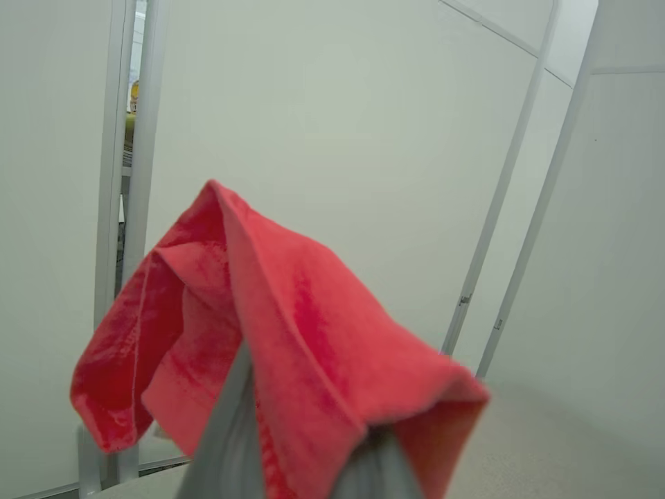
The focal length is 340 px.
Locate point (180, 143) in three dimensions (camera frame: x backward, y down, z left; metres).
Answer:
(-0.573, -0.188, 0.269)

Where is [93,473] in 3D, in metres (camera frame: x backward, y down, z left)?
(-0.678, 0.492, 0.523)

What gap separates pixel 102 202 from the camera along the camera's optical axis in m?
0.539

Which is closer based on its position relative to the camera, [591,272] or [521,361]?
[591,272]

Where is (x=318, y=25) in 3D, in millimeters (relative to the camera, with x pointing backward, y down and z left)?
(-646, -434, 27)

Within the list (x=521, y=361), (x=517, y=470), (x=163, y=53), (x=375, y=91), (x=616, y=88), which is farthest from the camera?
(x=521, y=361)

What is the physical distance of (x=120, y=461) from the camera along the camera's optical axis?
0.705 meters

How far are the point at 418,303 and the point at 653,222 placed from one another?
0.604 m

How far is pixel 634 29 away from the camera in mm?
829

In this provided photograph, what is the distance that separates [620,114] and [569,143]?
12.3 cm

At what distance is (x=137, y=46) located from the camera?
1.630 ft

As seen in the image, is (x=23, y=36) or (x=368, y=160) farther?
(x=368, y=160)

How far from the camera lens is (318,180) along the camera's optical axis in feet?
2.496

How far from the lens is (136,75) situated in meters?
0.509

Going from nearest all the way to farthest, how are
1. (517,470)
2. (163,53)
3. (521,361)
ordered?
(163,53)
(517,470)
(521,361)

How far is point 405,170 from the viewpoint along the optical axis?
89.6 cm

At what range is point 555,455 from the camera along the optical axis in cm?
71.1

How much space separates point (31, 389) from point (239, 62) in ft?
2.326

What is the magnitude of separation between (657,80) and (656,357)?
0.629 meters

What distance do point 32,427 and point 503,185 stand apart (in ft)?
4.390

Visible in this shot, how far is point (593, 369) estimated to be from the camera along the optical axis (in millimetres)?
874

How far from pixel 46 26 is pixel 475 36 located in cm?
92.5

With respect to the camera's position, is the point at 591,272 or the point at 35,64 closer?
the point at 35,64
